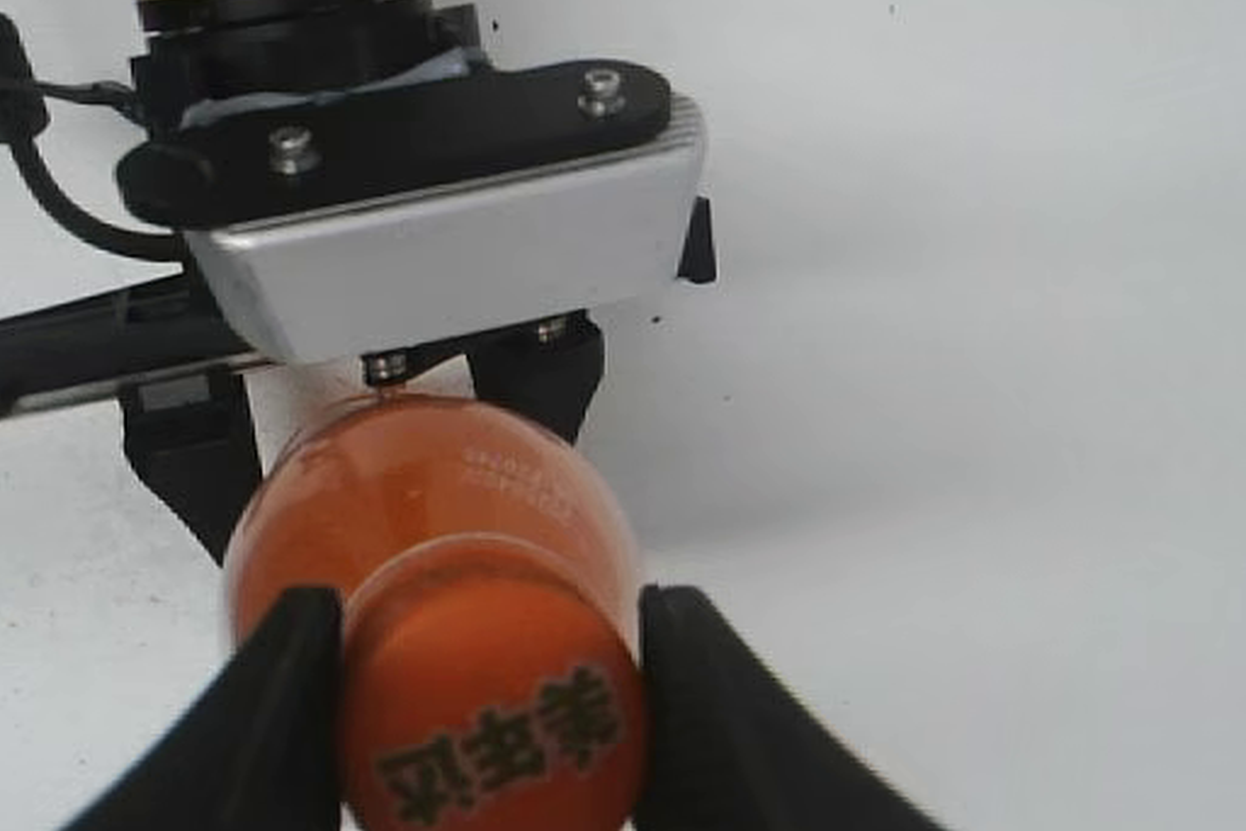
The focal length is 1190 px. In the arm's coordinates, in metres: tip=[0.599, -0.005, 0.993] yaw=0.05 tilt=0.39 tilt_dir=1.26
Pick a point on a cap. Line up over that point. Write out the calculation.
Cap: pixel (491, 739)
Spot straight below the gripper: (494, 677)
Error right in the image ~ -0.003 m
Error up in the image ~ 0.000 m
Image right, in the arm's axes = (cos(yaw), sin(yaw)) = (cos(0.05), sin(0.05)) = (0.999, 0.050)
Image up, in the arm's axes = (-sin(yaw), cos(yaw)) = (-0.050, 0.999)
Move = error right * image right + error up * image up = -0.003 * (0.999, 0.050) + 0.000 * (-0.050, 0.999) = (-0.003, 0.000) m
New position = tip + move = (0.599, -0.005) + (-0.003, 0.000) = (0.596, -0.005) m
Length of the move = sqrt((-0.003)**2 + 0.000**2) = 0.003 m
Already lined up (within 0.02 m)? 0.003 < 0.02, so yes
